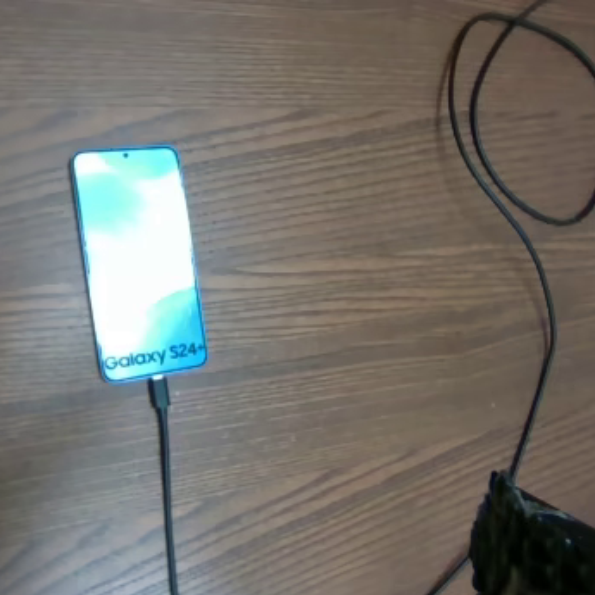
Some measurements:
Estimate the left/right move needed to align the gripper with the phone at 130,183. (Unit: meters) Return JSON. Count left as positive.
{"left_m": 0.059}

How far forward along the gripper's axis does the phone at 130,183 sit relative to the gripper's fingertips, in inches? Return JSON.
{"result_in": 12.3}

